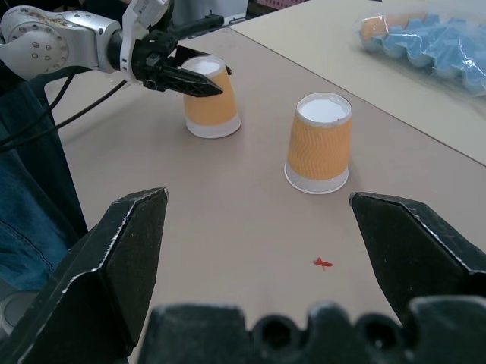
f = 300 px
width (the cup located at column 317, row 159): 0.059 m.
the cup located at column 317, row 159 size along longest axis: 0.101 m.
